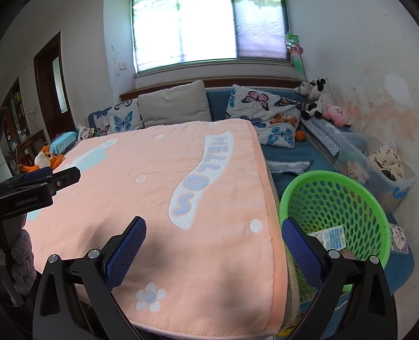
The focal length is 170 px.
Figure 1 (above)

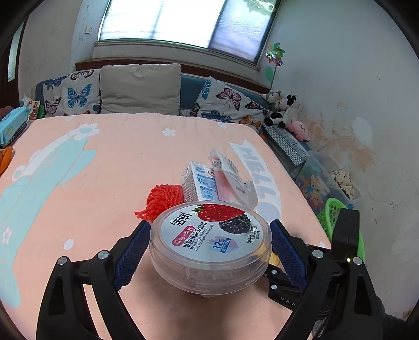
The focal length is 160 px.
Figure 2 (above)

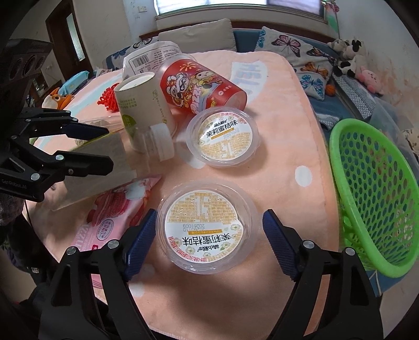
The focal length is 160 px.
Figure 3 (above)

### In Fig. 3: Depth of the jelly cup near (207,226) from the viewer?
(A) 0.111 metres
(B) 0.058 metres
A

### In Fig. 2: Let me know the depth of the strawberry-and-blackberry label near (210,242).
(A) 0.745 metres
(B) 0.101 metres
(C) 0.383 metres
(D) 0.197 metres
B

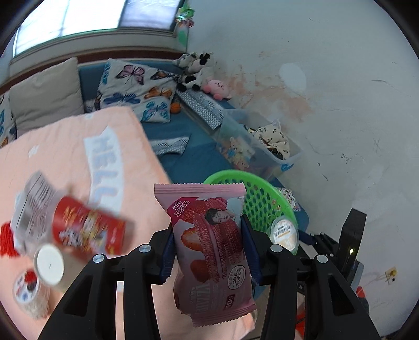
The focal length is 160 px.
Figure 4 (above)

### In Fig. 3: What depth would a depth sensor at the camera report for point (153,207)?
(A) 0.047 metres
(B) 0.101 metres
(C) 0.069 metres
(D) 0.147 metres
D

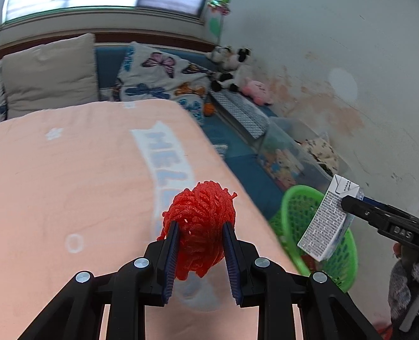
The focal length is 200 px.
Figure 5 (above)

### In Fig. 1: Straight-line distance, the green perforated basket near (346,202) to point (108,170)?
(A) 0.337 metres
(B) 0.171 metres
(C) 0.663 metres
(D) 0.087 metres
C

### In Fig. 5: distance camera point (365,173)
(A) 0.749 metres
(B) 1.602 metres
A

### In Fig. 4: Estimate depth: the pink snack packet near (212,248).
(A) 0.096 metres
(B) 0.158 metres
A

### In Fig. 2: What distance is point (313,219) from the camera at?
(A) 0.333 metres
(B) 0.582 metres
A

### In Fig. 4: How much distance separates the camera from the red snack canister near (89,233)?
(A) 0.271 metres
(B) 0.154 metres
B

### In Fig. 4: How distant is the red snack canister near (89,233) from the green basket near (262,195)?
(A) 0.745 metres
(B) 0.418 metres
B

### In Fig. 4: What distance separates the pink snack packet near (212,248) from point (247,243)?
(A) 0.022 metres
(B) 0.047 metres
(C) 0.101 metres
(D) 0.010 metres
A

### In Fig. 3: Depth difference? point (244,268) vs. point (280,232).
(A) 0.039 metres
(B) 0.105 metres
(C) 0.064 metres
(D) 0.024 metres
D

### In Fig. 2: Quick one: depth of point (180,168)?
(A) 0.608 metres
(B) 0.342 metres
B

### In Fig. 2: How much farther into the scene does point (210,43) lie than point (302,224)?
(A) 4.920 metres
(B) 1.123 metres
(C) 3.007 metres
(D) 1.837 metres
B

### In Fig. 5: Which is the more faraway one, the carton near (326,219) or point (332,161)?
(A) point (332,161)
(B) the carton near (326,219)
A

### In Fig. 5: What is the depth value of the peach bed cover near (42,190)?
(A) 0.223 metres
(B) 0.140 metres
A

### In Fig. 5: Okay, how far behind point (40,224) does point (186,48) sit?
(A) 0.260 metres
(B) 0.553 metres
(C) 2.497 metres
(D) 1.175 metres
D

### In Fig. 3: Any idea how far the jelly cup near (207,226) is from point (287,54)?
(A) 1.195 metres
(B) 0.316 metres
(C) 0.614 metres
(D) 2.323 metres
A

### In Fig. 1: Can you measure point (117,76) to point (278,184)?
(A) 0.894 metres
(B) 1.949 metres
B

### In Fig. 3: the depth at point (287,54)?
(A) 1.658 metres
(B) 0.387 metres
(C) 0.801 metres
C

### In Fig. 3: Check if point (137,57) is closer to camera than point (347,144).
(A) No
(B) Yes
B

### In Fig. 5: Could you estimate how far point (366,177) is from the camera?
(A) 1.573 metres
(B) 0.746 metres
B

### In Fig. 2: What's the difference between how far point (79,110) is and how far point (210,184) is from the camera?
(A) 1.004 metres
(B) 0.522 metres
B

